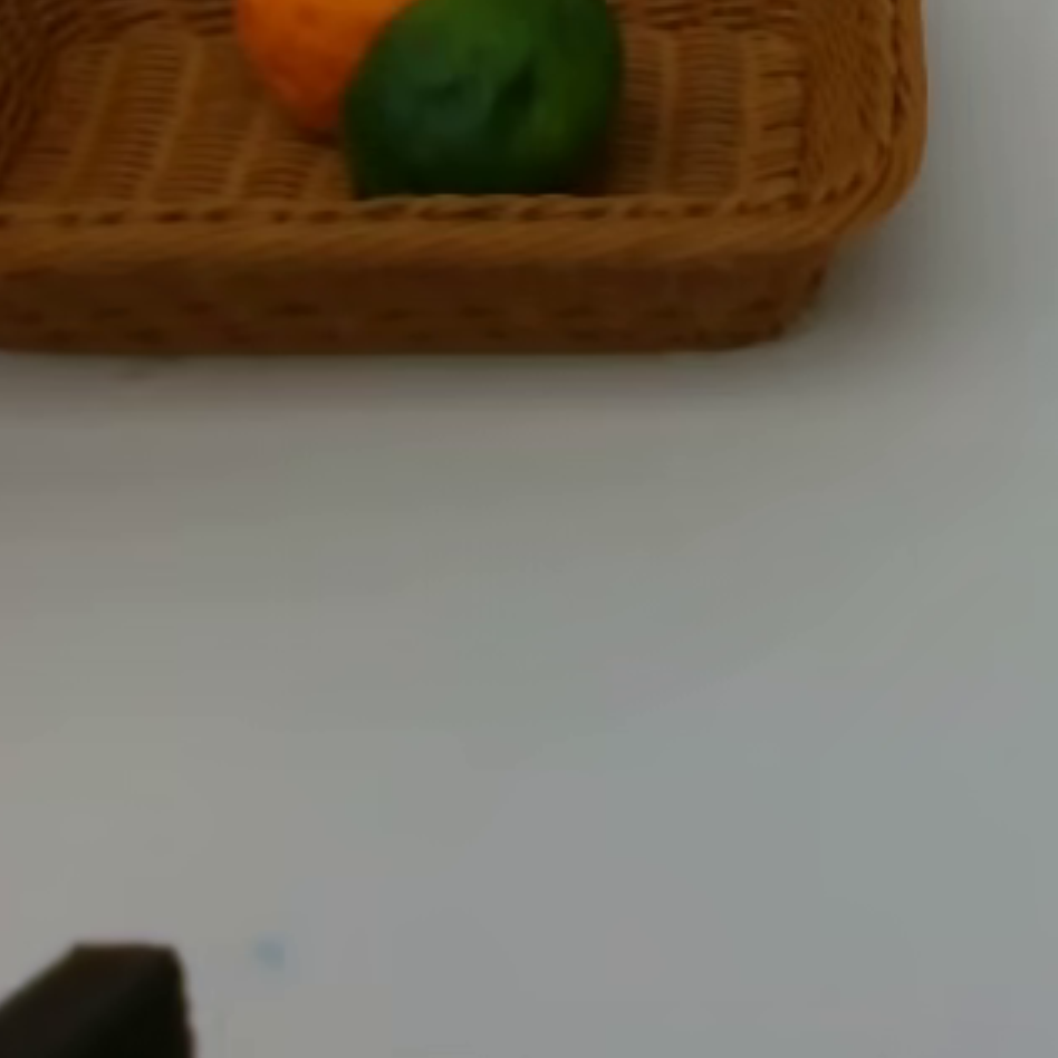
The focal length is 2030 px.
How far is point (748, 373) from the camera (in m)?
0.548
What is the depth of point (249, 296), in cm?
52.4
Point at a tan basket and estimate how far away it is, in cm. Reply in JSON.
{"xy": [28, 132], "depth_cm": 62.1}
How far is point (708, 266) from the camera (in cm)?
50.0
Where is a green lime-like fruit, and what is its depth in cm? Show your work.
Location: (480, 92)
Edges: (352, 80), (619, 75)
Size in the image = sqrt((619 - 352)^2 + (80 - 75)^2) = 267 px
Real size: about 7.0 cm
Distance from the camera = focal length * real size / size in the image = 2030 * 7.0 / 267 = 53.2 cm
